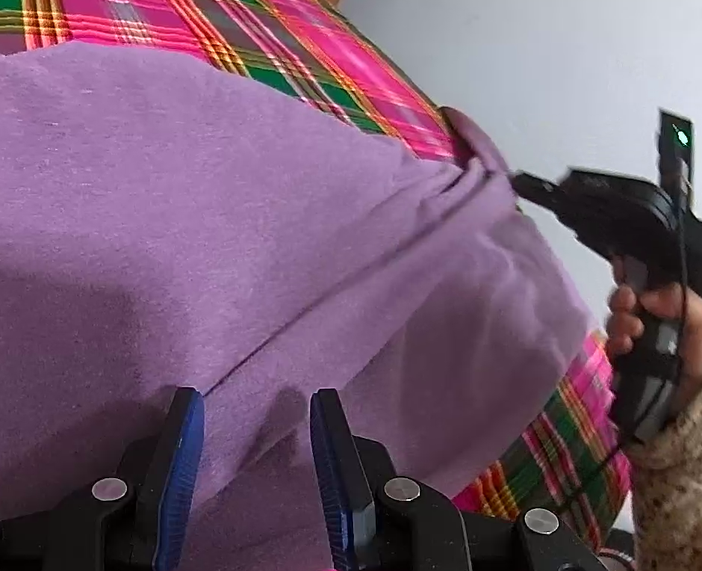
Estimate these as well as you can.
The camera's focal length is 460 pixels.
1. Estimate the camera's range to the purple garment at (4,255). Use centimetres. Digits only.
8.3
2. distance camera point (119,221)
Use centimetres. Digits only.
11.5
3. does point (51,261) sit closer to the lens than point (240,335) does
Yes
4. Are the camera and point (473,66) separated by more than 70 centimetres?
Yes
